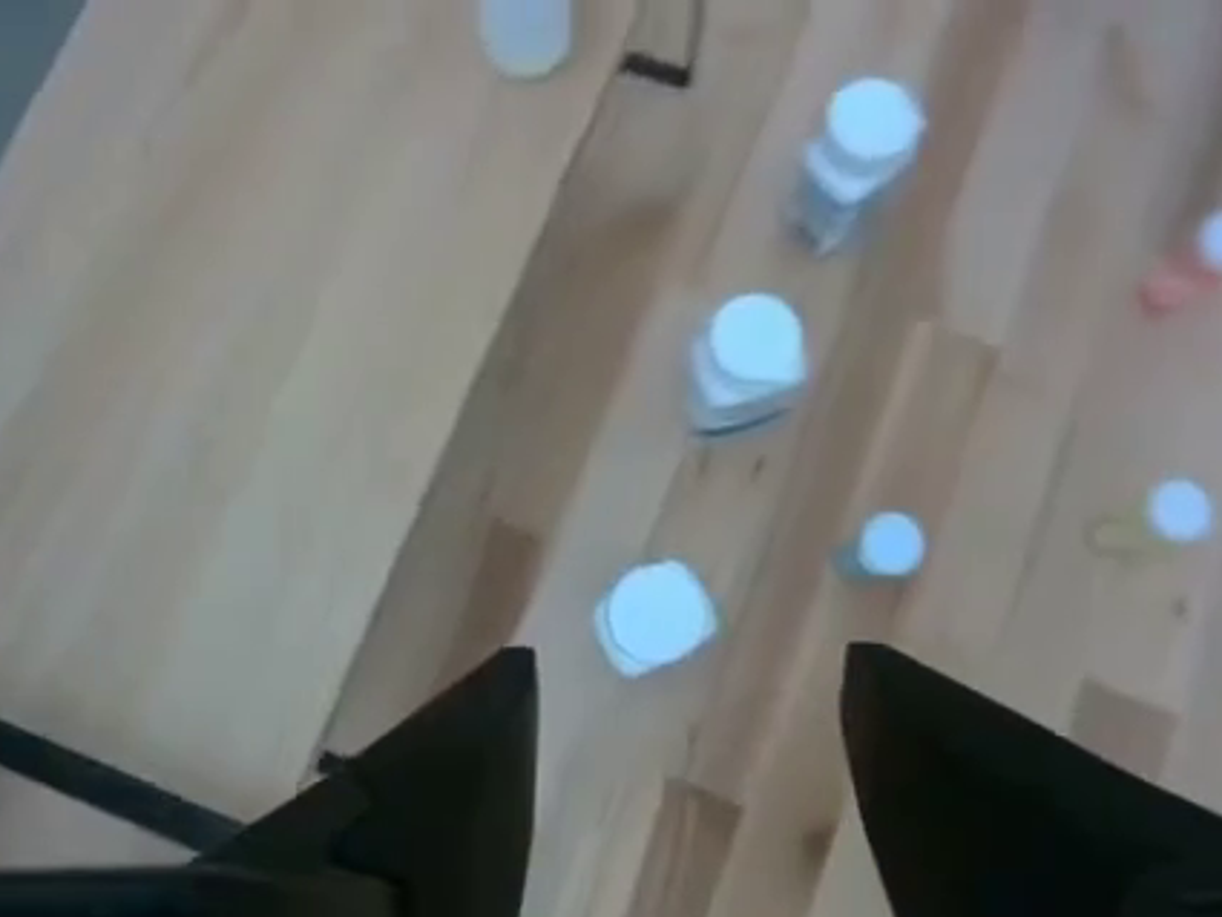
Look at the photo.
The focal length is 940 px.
The estimate for the length of the small bottle at x=855, y=159 is eight centimetres.
The small bottle at x=855, y=159 has a width of four centimetres.
Measured across, the white bottle at x=657, y=613 comes to five centimetres.
